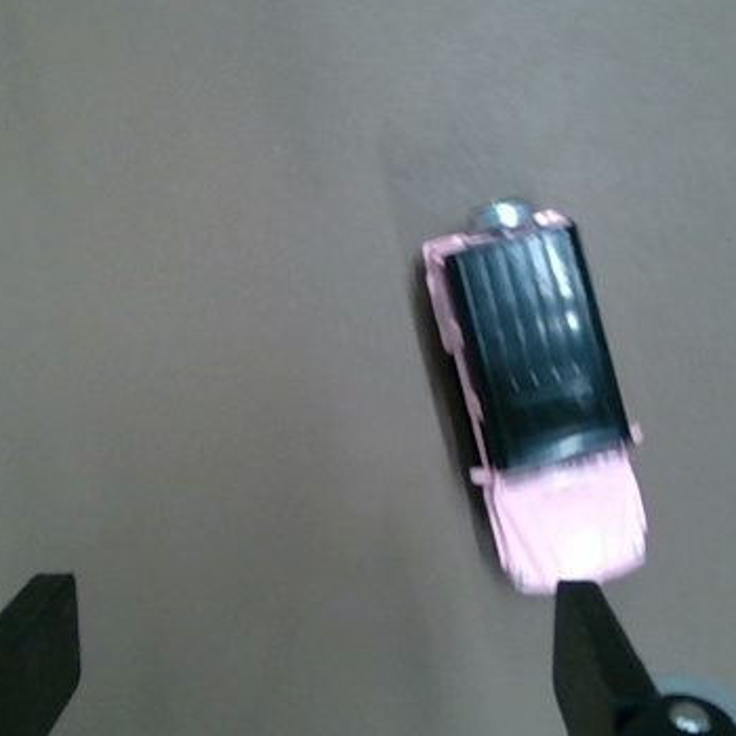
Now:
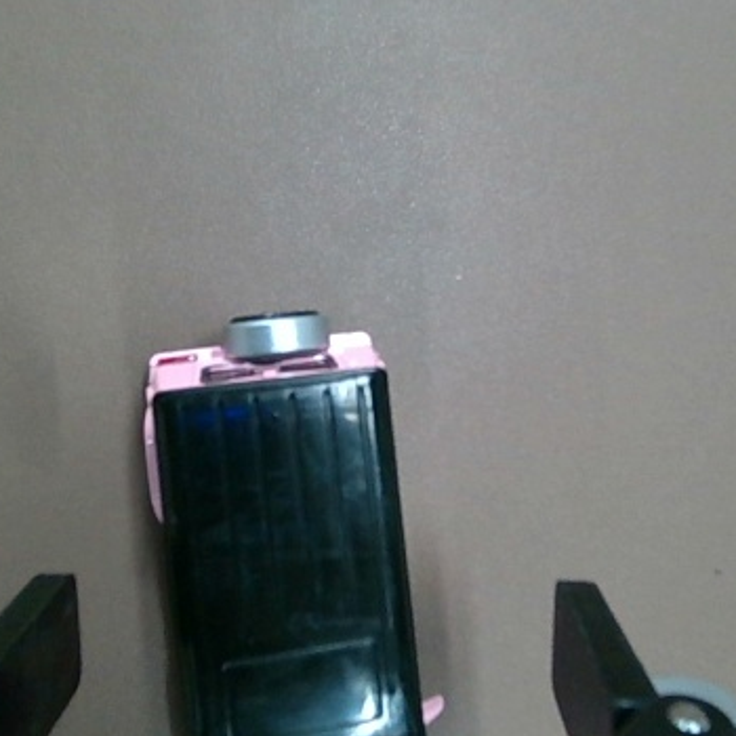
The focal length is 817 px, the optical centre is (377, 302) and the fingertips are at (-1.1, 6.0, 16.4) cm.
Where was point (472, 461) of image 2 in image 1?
[640, 280]
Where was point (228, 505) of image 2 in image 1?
[496, 312]
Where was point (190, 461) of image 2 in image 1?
[469, 288]
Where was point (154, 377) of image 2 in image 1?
[428, 253]
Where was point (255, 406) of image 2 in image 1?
[502, 253]
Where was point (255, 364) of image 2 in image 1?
[492, 233]
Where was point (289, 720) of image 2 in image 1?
[549, 434]
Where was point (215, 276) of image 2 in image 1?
[452, 195]
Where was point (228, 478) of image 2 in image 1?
[493, 296]
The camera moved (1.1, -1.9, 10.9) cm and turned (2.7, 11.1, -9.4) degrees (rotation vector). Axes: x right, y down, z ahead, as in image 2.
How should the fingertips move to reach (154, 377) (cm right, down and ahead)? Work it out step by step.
Match in image 1: (428, 253)
Lens distortion: small
Corrected for the turn = (428, 253) rotated by (-2.7, -11.1, 9.4) degrees = (274, 287)
Parallax in x = 274 - 154 = 120 px
Pixels from centre = 274 - 377 = -103 px
Depth = (focal length * move right - pixels from centre * move ahead) / parallax = (817 * 1.1 - (-103) * 10.9) / 120 = (898.7 - (-1122.7)) / 120 = 2021.4 / 120 = 16.8 cm
Right of the camera = (x - centre x) * depth / focal length = (154 - 377) * 16.8 / 817 = -4.6 cm
Down from the camera = (y - centre y) * depth / focal length = (377 - 302) * 16.8 / 817 = 1.5 cm
Offset = (right, down, depth) - fingertips = (-4.6, 1.5, 16.8) - (-1.1, 6.0, 16.4) = (-3.5, -4.5, 0.4) cm
Would the fingertips close on that exact spot? no
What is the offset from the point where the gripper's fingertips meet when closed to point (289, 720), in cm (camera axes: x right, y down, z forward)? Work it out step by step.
Match in image 1: (549, 434)
Lens distortion: small
Corrected for the turn = (549, 434) rotated by (-2.7, -11.1, 9.4) degrees = (363, 484)
Parallax in y = 484 - 720 = -236 px
Pixels from centre = 484 - 302 = 182 px
Depth = (focal length * move down - pixels from centre * move ahead) / parallax = (817 * (-1.9) - 182 * 10.9) / (-236) = (-1552.3 - 1983.8) / (-236) = -3536.1 / (-236) = 15.0 cm
Right of the camera = (x - centre x) * depth / focal length = (289 - 377) * 15.0 / 817 = -1.6 cm
Down from the camera = (y - centre y) * depth / focal length = (720 - 302) * 15.0 / 817 = 7.7 cm
Offset = (right, down, depth) - fingertips = (-1.6, 7.7, 15.0) - (-1.1, 6.0, 16.4) = (-0.5, 1.7, -1.4) cm
Would the fingertips close on that exact spot? maybe
